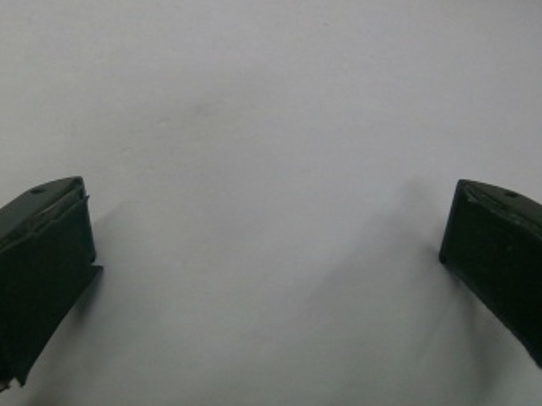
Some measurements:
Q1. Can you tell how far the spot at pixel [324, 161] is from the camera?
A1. 0.107 metres

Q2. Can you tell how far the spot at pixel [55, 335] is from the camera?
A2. 0.073 metres

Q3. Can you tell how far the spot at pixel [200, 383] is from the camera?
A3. 0.077 metres

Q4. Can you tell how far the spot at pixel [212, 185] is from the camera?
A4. 0.100 metres

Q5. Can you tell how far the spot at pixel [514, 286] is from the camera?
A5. 0.069 metres

